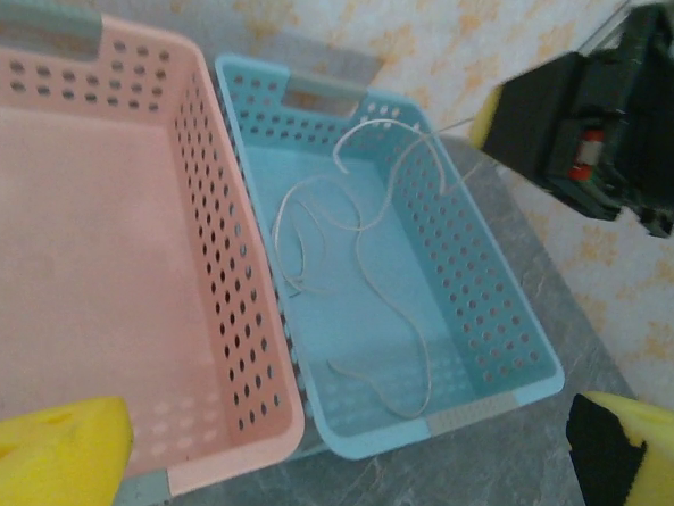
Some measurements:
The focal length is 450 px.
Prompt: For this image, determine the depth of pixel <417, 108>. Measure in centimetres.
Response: 43.7 cm.

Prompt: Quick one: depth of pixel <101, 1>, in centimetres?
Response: 32.0 cm.

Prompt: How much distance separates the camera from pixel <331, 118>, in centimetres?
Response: 42.0 cm.

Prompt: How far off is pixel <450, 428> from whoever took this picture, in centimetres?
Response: 24.8 cm.

